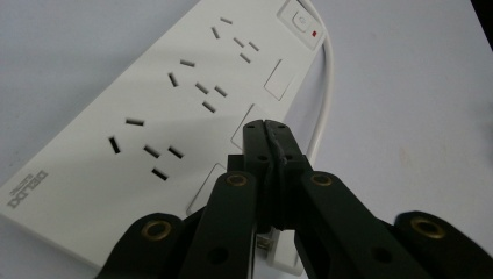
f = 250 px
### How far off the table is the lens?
0.147 metres

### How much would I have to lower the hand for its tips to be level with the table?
0.057 metres

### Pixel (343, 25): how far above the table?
0.000 metres

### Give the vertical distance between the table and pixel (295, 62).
0.025 metres

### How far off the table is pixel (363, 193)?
0.000 metres

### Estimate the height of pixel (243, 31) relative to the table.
0.025 metres

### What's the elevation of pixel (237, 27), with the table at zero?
0.025 metres

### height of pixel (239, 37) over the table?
0.025 metres

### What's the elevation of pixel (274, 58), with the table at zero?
0.025 metres

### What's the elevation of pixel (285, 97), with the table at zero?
0.025 metres

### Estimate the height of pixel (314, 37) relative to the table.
0.026 metres

